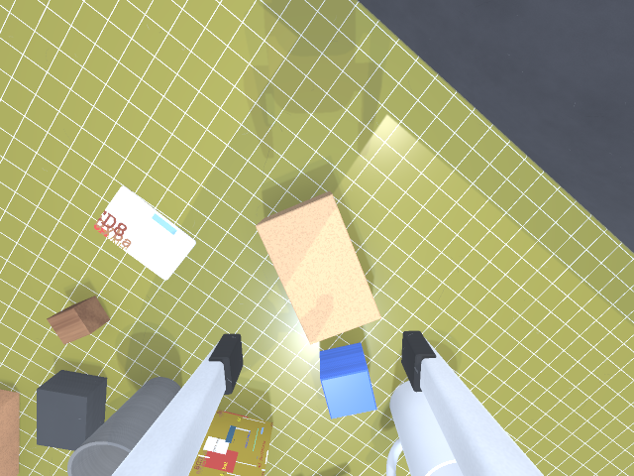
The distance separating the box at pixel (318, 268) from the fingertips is 120 millimetres.
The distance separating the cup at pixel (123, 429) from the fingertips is 233 millimetres.
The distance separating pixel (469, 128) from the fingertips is 243 millimetres.
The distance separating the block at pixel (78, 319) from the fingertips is 269 millimetres.
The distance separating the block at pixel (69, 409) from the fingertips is 328 millimetres.
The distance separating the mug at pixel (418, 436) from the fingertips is 206 millimetres.
